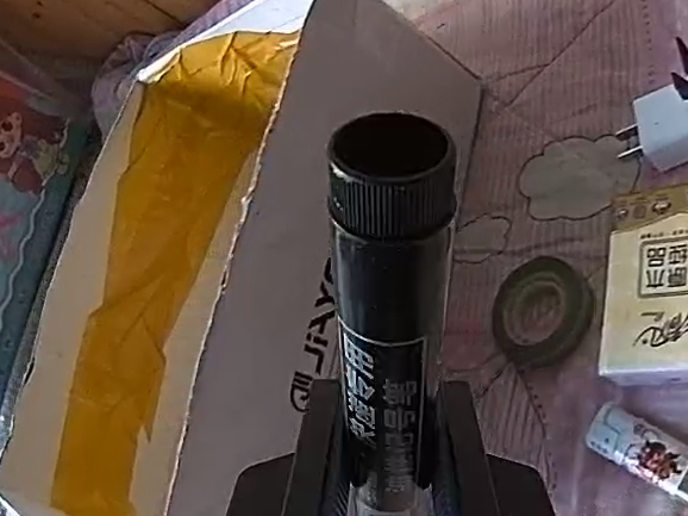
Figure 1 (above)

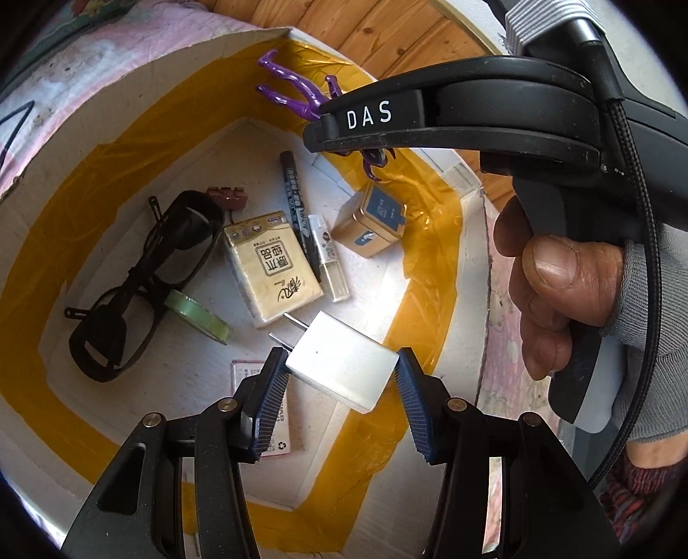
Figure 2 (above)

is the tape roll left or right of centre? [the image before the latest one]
Right.
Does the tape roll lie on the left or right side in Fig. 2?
Left.
